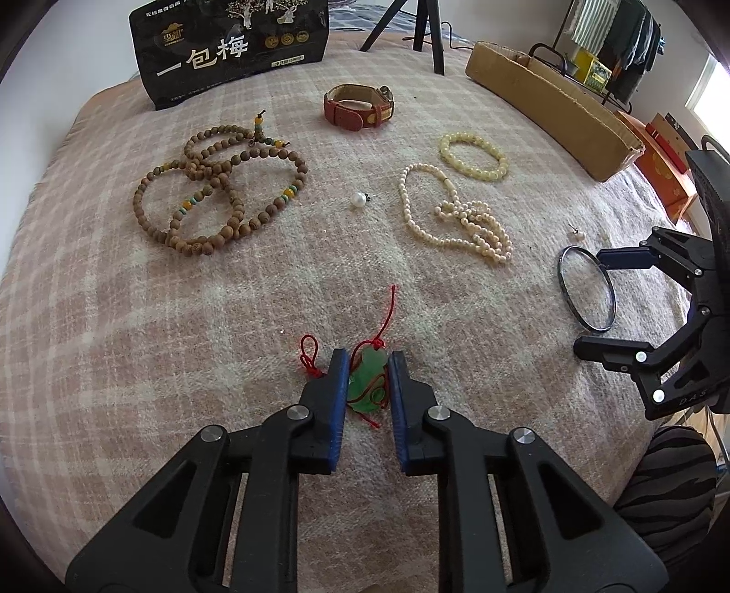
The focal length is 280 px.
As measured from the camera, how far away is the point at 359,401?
11.3 centimetres

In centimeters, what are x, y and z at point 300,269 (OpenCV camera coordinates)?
(-3.2, -0.9, 13.7)

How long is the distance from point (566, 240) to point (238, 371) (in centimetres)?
22.9

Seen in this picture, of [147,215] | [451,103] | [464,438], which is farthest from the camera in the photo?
[451,103]

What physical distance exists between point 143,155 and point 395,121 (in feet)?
0.740

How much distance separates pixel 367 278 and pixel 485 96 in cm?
31.7

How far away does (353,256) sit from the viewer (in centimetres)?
14.4

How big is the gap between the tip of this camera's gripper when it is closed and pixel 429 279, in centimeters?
5.3

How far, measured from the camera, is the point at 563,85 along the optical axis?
289 millimetres

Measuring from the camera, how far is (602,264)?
169 millimetres

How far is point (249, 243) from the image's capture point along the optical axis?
140mm

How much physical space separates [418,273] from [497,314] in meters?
0.049

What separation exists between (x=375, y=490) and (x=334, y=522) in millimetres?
24

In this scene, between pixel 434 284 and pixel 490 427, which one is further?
pixel 434 284

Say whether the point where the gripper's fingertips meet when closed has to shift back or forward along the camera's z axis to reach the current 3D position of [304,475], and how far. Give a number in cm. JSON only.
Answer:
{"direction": "back", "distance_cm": 3.4}

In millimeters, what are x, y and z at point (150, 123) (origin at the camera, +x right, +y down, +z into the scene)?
(-228, -174, 193)

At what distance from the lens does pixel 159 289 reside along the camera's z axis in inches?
4.78

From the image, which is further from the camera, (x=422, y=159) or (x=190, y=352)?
(x=422, y=159)

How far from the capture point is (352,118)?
0.188 metres

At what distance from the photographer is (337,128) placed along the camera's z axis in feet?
0.642

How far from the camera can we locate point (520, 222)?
0.171 metres

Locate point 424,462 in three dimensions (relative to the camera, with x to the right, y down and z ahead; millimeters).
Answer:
(16, 48, 66)

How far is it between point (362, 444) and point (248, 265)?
0.331 feet

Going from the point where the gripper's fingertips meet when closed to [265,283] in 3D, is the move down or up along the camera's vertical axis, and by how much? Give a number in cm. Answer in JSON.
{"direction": "up", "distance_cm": 3.7}

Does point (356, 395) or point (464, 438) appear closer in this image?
point (464, 438)

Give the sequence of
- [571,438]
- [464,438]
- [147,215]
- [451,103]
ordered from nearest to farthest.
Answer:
[464,438]
[571,438]
[147,215]
[451,103]

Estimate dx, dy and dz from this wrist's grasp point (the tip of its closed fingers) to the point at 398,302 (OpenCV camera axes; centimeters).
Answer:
(1.6, -2.8, 0.5)
